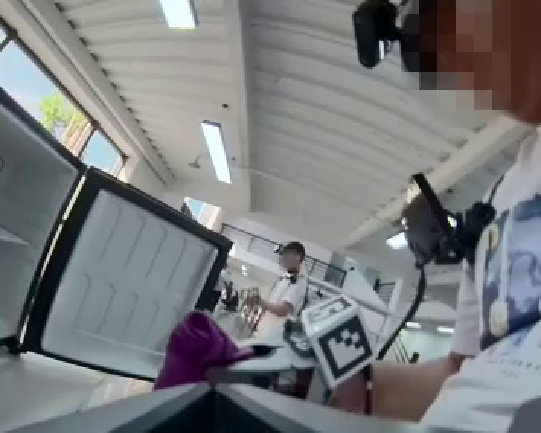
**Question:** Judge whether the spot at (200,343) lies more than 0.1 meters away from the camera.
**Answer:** yes

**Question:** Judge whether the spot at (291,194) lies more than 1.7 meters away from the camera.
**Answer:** yes

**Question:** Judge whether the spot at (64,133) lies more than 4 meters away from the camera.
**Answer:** no

